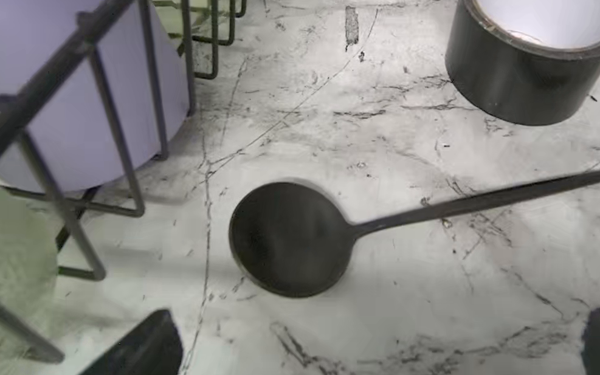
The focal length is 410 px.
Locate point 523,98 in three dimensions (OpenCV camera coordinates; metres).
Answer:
(0.122, -0.044, 0.200)

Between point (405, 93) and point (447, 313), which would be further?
point (405, 93)

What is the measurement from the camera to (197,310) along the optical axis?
188 millimetres

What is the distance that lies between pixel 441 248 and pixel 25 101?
157 mm

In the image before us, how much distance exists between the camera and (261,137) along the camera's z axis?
9.02 inches

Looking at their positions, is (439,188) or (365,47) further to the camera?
(365,47)

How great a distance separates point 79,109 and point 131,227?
0.064 m

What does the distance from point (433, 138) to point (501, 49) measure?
2.28 inches

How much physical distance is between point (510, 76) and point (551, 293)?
101mm

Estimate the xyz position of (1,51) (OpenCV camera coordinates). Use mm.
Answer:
(-88, -40, 138)

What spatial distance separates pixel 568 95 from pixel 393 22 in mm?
127

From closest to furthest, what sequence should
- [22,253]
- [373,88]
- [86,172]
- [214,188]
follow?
[22,253]
[86,172]
[214,188]
[373,88]

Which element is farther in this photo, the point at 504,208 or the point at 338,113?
the point at 338,113

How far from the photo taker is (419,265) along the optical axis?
0.602 ft

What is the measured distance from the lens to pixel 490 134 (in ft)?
0.703

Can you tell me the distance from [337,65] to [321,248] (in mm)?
118

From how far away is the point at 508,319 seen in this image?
168mm

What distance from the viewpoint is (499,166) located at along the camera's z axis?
0.668 ft

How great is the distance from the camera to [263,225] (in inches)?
7.18

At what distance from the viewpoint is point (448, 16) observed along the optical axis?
269 millimetres

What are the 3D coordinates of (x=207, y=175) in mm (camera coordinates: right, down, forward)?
(-44, -8, 221)

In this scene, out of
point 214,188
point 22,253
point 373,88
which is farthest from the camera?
point 373,88

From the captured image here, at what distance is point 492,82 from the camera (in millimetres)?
205
